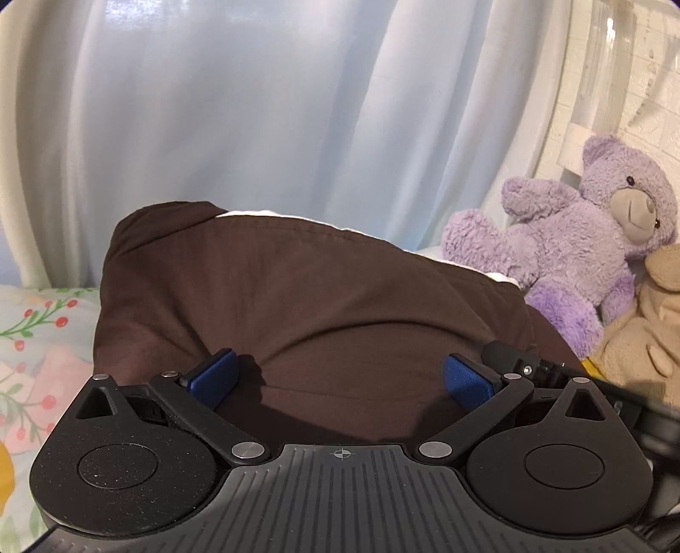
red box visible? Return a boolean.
false
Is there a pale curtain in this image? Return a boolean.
true
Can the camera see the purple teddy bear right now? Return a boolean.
true
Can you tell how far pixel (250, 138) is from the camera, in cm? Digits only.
38.3
